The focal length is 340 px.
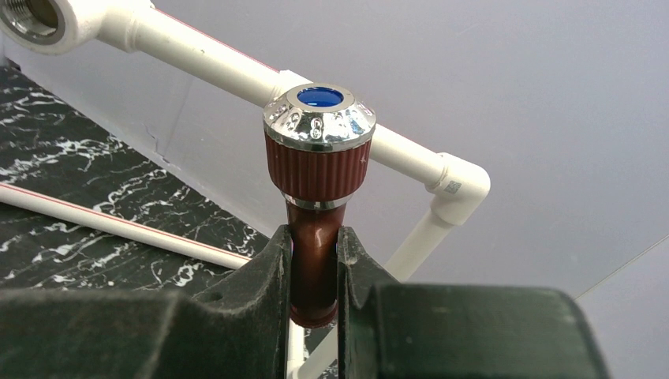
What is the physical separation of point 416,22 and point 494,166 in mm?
252

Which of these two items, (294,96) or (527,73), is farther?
(527,73)

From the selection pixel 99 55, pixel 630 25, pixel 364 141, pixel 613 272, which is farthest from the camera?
pixel 99 55

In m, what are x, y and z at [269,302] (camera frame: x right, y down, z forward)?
(-0.013, 0.022, 0.068)

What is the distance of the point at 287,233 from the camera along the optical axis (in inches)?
5.10

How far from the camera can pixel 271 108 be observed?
0.11 m

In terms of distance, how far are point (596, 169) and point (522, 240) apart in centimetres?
15.5

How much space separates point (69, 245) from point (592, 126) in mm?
758

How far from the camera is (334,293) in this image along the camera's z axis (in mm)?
135

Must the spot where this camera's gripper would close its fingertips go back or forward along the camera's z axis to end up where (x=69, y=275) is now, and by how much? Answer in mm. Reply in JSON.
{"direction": "forward", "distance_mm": 286}

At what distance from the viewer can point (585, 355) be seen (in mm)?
30

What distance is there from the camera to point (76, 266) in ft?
1.47

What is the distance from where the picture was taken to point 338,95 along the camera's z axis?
113 millimetres

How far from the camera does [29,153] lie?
54.9 cm

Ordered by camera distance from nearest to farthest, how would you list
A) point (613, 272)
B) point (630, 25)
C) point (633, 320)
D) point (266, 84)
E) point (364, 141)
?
point (364, 141) < point (266, 84) < point (630, 25) < point (633, 320) < point (613, 272)

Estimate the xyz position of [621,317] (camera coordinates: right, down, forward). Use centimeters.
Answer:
(42.9, 18.7, 50.7)

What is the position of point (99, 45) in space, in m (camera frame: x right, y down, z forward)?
(-0.446, -0.279, 0.640)

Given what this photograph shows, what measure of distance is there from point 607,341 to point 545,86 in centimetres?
38.9

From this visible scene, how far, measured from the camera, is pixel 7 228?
1.451 feet

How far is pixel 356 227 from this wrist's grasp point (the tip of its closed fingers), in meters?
0.51

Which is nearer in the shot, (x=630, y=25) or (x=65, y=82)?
(x=630, y=25)

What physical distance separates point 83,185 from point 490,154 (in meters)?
0.66

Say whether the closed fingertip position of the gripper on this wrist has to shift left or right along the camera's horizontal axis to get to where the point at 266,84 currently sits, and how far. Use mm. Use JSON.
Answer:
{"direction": "left", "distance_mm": 34}

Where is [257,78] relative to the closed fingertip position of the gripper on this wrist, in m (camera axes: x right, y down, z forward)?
(-0.039, -0.087, 0.058)

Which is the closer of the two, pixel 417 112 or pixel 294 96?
pixel 294 96

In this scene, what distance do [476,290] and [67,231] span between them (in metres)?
0.60

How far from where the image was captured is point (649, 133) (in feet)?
1.56
